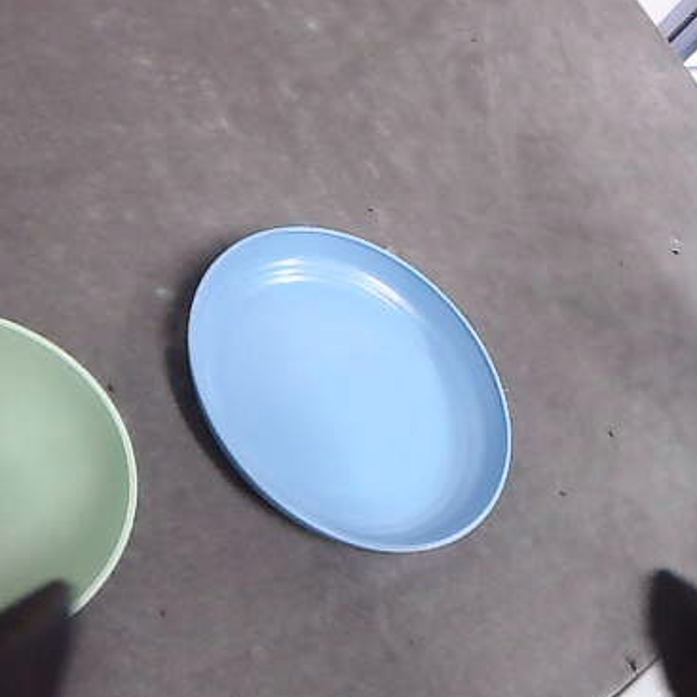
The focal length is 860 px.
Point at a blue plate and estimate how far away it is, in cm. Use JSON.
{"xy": [352, 395], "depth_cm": 48.2}
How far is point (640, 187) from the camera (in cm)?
80.7
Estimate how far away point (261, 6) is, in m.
0.634
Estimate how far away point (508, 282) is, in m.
0.627
